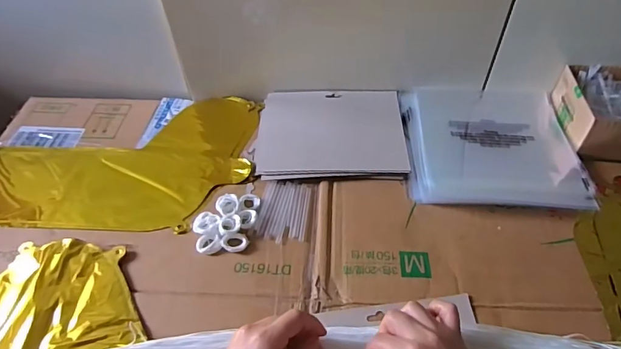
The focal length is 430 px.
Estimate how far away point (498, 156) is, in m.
0.59
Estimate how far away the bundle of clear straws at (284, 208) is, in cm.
53.2
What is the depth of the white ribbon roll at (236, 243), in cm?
49.8
